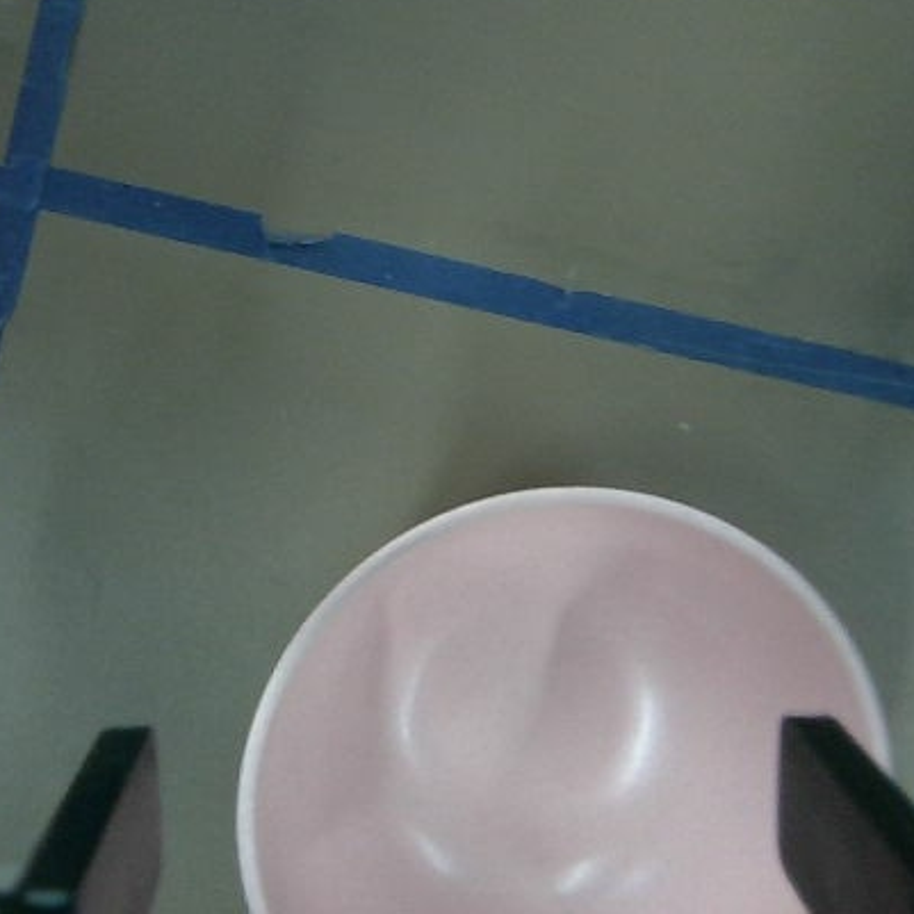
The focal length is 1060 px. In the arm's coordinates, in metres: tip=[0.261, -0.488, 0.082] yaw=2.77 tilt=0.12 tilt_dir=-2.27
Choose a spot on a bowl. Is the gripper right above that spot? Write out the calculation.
Bowl: pixel (523, 719)
Where the gripper would land: (424, 625)
Error right in the image ≈ 0.023 m
Error up in the image ≈ -0.023 m
Image right, in the arm's axes = (cos(yaw), sin(yaw)) = (cos(2.77), sin(2.77)) = (-0.932, 0.363)
Image up, in the arm's axes = (-sin(yaw), cos(yaw)) = (-0.363, -0.932)
Move = error right × image right + error up × image up = 0.023 × (-0.932, 0.363) + (-0.023) × (-0.363, -0.932) = (-0.013, 0.030) m
Target = tip + move = (0.261, -0.488) + (-0.013, 0.030) = (0.248, -0.458) m
Distance to move = √((-0.013)² + 0.030²) = 0.033 m
Lined up (within 0.02 m)? 0.033 ≥ 0.02, so no
